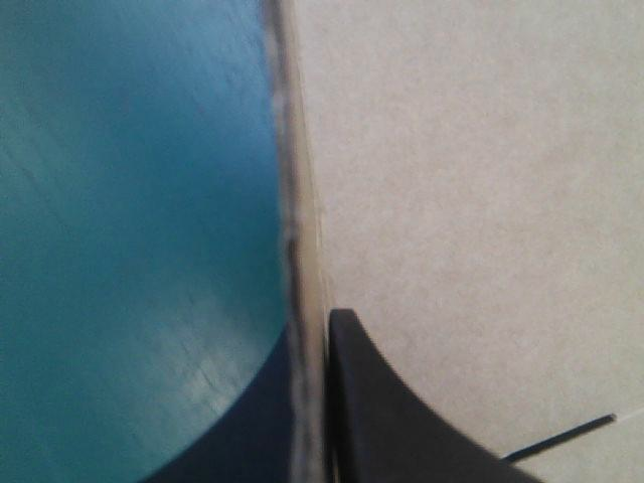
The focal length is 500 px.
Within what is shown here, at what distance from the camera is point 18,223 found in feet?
0.69

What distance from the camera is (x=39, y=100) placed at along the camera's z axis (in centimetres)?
20.8

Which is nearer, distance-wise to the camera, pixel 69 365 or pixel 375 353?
pixel 375 353

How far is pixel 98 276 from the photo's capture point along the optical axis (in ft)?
0.69

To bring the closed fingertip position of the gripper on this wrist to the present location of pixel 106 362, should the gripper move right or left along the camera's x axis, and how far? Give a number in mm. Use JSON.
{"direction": "left", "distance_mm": 92}

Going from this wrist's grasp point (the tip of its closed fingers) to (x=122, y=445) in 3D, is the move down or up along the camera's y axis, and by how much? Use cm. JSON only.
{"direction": "down", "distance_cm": 6.7}

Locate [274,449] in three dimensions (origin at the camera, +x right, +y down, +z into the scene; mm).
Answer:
(-6, 30, 65)

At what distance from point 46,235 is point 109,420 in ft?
0.27

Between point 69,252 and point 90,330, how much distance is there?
0.113ft

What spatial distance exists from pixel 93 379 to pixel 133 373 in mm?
17

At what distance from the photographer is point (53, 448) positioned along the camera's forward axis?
216mm

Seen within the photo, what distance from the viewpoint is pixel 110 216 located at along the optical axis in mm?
210

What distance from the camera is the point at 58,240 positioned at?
21.1cm

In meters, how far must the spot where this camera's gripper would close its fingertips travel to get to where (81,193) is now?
0.14

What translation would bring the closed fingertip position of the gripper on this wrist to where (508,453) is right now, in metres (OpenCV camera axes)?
(0.080, 0.070, 0.095)

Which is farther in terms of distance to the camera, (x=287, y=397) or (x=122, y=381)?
(x=122, y=381)

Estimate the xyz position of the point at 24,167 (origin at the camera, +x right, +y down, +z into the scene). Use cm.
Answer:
(-12.2, -2.1, 20.9)

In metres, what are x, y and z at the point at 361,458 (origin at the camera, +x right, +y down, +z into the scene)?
(0.005, 0.030, 0.062)

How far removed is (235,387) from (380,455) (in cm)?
16.3

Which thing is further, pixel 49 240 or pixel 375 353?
pixel 49 240

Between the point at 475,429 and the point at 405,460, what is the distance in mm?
174

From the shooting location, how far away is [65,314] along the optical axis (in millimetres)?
213

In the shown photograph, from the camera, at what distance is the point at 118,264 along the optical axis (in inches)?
8.32

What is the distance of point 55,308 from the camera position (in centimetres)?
21.3
